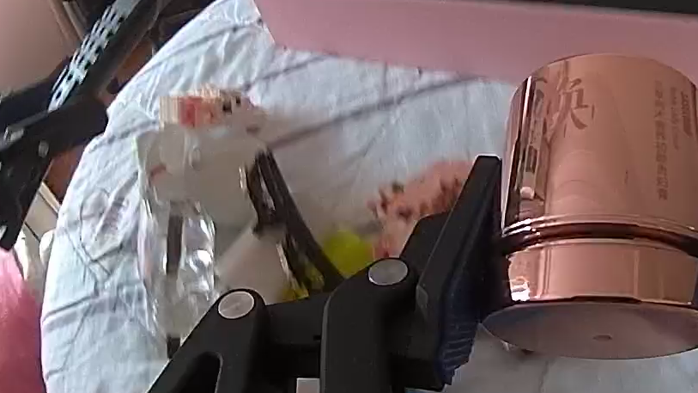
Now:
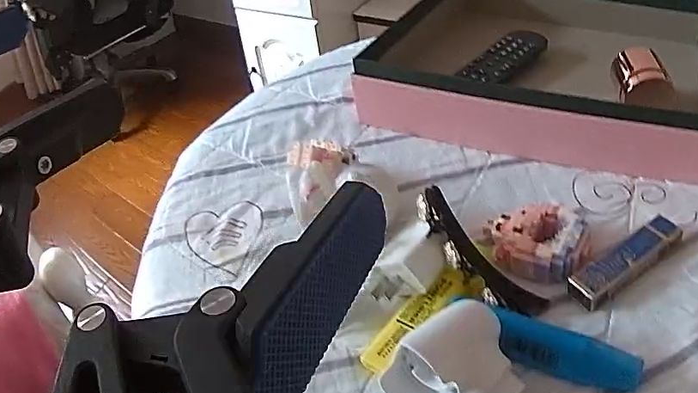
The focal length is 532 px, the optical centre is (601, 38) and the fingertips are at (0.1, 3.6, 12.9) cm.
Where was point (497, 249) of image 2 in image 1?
[377, 244]
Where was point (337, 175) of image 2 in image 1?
[210, 131]
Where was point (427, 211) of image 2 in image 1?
[254, 192]
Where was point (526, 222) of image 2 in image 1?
[418, 199]
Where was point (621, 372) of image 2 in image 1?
out of view
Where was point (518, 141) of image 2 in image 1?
[457, 52]
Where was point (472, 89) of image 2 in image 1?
out of view
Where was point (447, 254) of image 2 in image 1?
[282, 260]
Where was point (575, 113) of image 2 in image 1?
[534, 4]
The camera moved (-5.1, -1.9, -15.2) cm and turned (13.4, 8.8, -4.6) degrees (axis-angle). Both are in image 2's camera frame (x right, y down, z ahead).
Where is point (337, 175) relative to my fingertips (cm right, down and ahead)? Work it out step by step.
Same point in image 1: (210, 131)
Lens distortion: too large to triangulate
Estimated depth ≈ 29.7 cm
Right of the camera ≈ -16.6 cm
Down from the camera ≈ 8.6 cm
From the fingertips = (right, down, depth) − fingertips = (-16.6, 8.6, 29.7) − (0.1, 3.6, 12.9) = (-16.7, 5.0, 16.8) cm
Would the fingertips close on that exact spot? no
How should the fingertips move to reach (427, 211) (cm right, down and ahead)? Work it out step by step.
Same point in image 1: (254, 192)
Lens distortion: too large to triangulate
Estimated depth ≈ 26.7 cm
Right of the camera ≈ -9.5 cm
Down from the camera ≈ 9.4 cm
From the fingertips = (right, down, depth) − fingertips = (-9.5, 9.4, 26.7) − (0.1, 3.6, 12.9) = (-9.6, 5.8, 13.8) cm
Would the fingertips close on that exact spot? no
